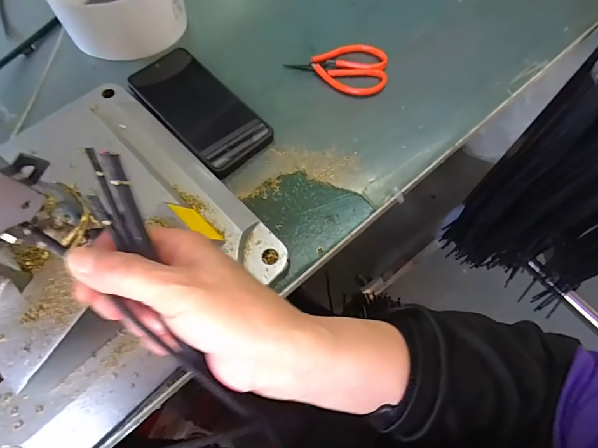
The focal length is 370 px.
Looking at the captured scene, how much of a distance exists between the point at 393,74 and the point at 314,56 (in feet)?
0.309

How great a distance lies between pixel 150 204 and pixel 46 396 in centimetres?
15.9

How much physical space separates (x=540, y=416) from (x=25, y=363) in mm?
319

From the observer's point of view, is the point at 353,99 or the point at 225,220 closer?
the point at 225,220

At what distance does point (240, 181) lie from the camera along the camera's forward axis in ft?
1.221

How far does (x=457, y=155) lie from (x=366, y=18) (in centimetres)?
93.1

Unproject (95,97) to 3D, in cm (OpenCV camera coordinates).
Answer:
(-21.9, -13.6, 40.1)

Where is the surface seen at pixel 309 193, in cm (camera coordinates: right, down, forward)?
(1.0, -3.0, 36.9)

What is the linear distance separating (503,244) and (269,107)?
71.3 cm

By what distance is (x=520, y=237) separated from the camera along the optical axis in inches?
32.79

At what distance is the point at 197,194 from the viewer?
334 mm

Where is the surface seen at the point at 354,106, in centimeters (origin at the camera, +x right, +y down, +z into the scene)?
(6.2, -13.0, 41.2)

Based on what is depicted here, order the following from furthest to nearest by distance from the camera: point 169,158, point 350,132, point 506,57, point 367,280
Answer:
point 367,280
point 506,57
point 350,132
point 169,158

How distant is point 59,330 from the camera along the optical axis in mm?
235

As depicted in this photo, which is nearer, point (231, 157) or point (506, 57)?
point (231, 157)

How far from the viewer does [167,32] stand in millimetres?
437

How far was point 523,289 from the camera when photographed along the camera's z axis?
85.9cm

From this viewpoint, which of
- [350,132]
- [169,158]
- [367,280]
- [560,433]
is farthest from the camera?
[367,280]

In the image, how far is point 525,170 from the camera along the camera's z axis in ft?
2.146

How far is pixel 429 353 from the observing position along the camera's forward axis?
0.686 ft

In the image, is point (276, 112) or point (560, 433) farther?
point (276, 112)

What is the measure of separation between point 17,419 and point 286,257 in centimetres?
22.6

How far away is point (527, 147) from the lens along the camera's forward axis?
0.608 metres
